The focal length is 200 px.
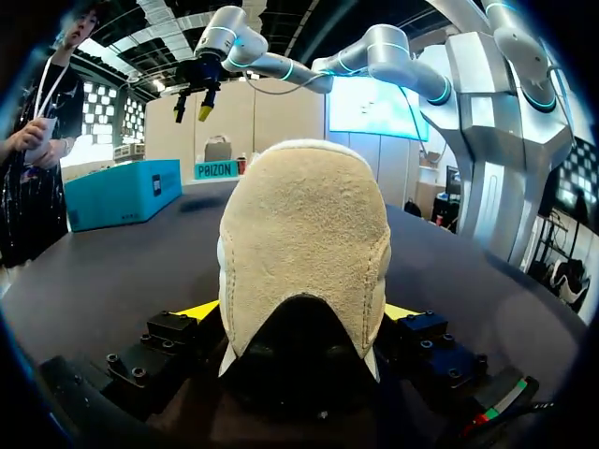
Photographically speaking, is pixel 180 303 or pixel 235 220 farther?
pixel 180 303

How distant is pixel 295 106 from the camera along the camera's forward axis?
1.944 m

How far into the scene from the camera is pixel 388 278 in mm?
197

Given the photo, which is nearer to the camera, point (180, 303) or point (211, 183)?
point (180, 303)

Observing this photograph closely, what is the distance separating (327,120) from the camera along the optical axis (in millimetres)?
1998

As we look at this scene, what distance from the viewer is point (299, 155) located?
70mm

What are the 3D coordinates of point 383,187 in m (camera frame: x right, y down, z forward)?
(1.196, -0.583, 2.562)

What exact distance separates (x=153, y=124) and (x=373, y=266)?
9.781 feet

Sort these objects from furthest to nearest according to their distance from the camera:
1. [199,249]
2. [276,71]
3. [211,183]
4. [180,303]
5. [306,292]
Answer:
[211,183], [276,71], [199,249], [180,303], [306,292]

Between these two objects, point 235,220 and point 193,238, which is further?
point 193,238

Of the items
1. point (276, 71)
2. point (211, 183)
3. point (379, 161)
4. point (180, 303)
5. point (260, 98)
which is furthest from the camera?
point (379, 161)

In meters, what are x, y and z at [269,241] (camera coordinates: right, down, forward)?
(-0.010, 0.004, 0.068)

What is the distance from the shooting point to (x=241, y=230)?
71 millimetres

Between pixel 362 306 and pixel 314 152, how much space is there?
0.198 ft

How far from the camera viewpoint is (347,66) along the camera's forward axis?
0.503 m

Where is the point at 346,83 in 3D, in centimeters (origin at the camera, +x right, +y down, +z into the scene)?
(51.1, -152.9, 162.6)

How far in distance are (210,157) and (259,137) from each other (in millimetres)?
682

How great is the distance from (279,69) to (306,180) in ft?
2.350

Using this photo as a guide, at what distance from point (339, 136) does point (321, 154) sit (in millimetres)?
2330

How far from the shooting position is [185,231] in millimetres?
314

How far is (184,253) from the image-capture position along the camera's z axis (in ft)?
0.782

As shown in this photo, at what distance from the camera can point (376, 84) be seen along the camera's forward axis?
150.1 cm

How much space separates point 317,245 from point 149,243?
0.318 meters
